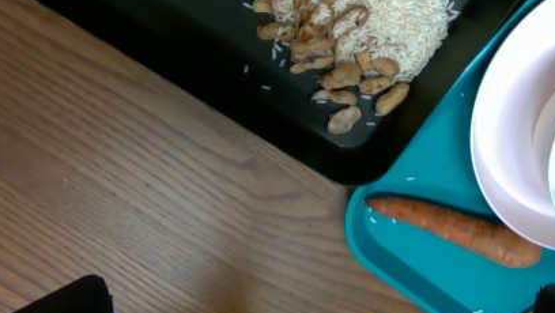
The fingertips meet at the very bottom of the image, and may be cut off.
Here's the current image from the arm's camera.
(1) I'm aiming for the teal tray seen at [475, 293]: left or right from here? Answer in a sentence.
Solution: Measured against the claw, the teal tray seen at [475, 293] lies right.
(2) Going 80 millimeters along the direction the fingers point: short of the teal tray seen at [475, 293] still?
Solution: yes
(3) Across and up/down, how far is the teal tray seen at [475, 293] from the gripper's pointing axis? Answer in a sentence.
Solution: To center the teal tray seen at [475, 293] on the tool axis, the gripper moves 116 millimeters to the right and 179 millimeters down.
